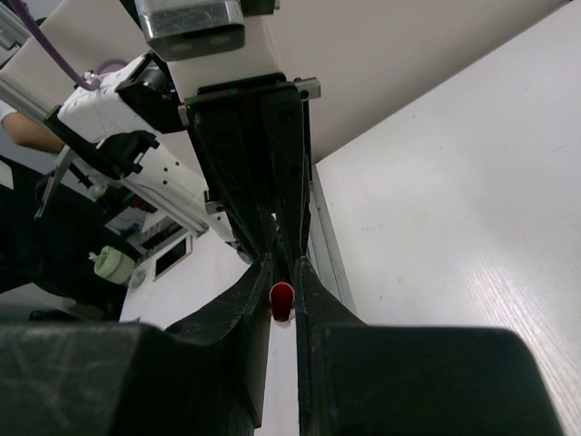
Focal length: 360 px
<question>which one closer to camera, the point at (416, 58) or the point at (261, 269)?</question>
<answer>the point at (261, 269)</answer>
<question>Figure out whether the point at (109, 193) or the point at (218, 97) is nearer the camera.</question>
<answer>the point at (218, 97)</answer>
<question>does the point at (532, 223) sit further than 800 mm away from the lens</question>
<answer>no</answer>
